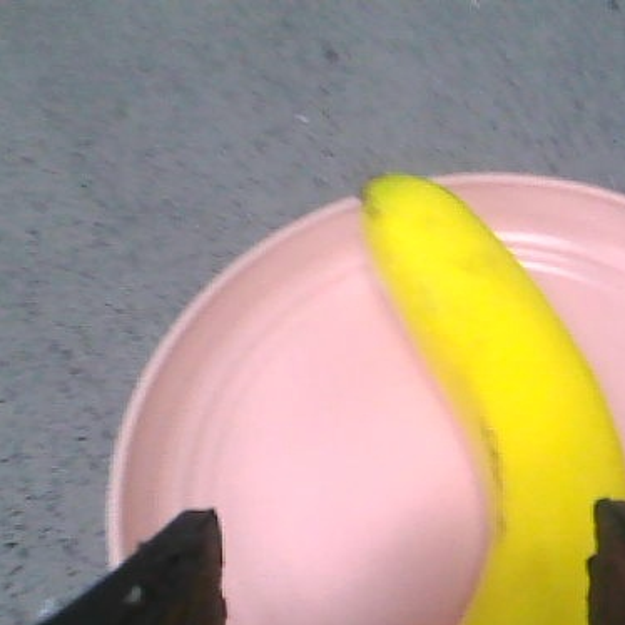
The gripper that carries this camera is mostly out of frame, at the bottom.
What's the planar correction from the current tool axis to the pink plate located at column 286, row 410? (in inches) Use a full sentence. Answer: The alignment correction needed for the pink plate located at column 286, row 410 in gripper coordinates is 1.3 inches to the left and 1.2 inches down.
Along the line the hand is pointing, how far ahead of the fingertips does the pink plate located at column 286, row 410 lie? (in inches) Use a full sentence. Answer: Moving straight along its axis, the tool tip reaches the level of the pink plate after 5.5 inches.
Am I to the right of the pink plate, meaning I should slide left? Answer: yes
